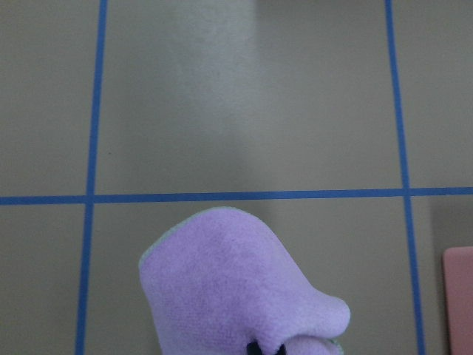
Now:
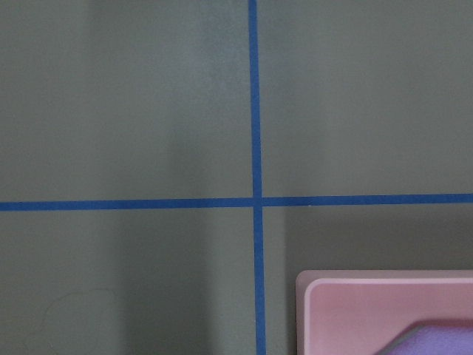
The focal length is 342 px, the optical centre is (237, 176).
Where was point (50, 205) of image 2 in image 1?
[233, 195]
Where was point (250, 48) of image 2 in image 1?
[390, 66]
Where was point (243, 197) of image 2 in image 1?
[395, 188]
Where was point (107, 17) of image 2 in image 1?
[270, 36]
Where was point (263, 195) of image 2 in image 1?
[411, 186]
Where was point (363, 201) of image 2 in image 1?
out of view
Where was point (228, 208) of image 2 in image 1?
[383, 197]
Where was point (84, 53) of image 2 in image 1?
[253, 66]
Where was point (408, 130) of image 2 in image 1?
out of view
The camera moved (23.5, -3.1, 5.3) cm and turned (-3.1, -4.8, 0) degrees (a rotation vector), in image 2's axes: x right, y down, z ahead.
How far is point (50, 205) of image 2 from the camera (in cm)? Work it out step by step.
Same point in image 1: (233, 195)
Lens distortion: small
Without the rotation = (233, 195) rotated by (3.1, 4.8, 0) degrees = (262, 176)
Parallax in x = 262 - 50 = 212 px
Pixels from centre = 262 - 237 = 25 px
Depth = (focal length * move right - pixels from centre * move ahead) / parallax = (342 * 23.5 - 25 * 5.3) / 212 = (8037 - 132.5) / 212 = 7904.5 / 212 = 37.3 cm
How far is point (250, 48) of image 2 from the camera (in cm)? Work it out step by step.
Same point in image 1: (390, 66)
Lens distortion: small
Without the rotation = (390, 66) rotated by (3.1, 4.8, 0) degrees = (429, 40)
Parallax in x = 429 - 250 = 179 px
Pixels from centre = 429 - 237 = 192 px
Depth = (focal length * move right - pixels from centre * move ahead) / parallax = (342 * 23.5 - 192 * 5.3) / 179 = (8037 - 1017.6) / 179 = 7019.4 / 179 = 39.2 cm
